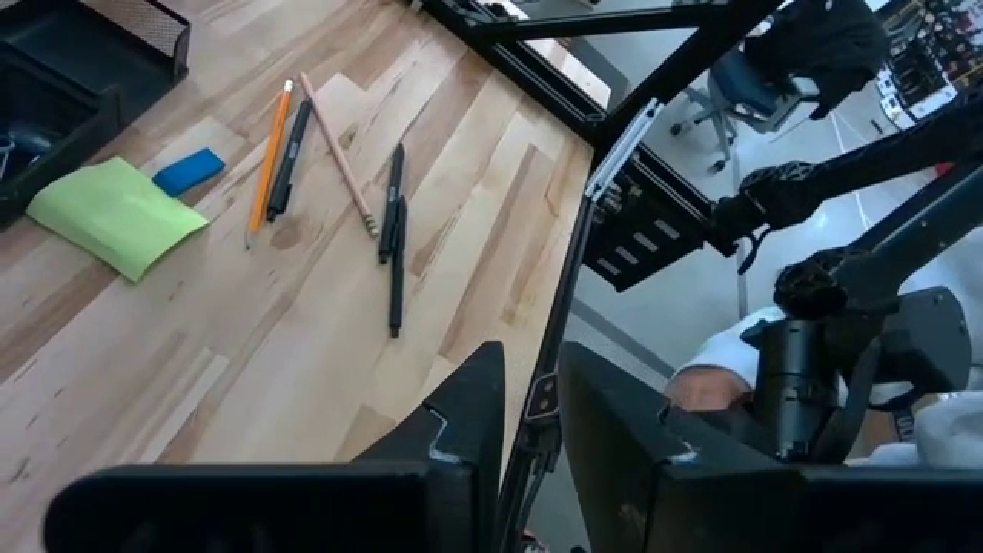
Operator: Relative to the dark pen at <401, 208>, does the gripper go away from or toward it when sliding slightly right in the camera's view?
Robot: Away from
Operator: If the black pen at <281, 185> were pushed directly toward the centre of the photo, which way would it move in the image, left or right?
Robot: Right
Operator: If a divider were set up midway between the dark pen at <401, 208> and the small blue block at <178, 177>, which compartment would the dark pen at <401, 208> end up in, from the camera's view: right or left?
Robot: Right
Operator: If the gripper moved a little to the left in this view, would it get closer to the black pen at <281, 185>?
Robot: Yes
